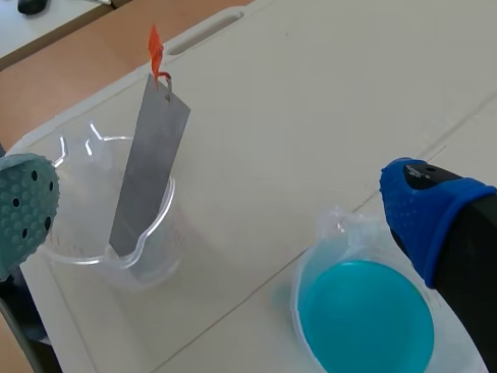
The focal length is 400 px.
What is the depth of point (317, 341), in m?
0.26
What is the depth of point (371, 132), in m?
0.35
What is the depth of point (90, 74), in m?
0.76
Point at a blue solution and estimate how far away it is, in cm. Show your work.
Pixel: (367, 324)
Edges: (318, 361), (418, 295)
Apparent size = sqrt((418 - 318)**2 + (361 - 295)**2) = 120 px
Actual size ~ 7.6 cm
Distance = focal length * actual size / apparent size = 400 * 7.6 / 120 = 25.3 cm
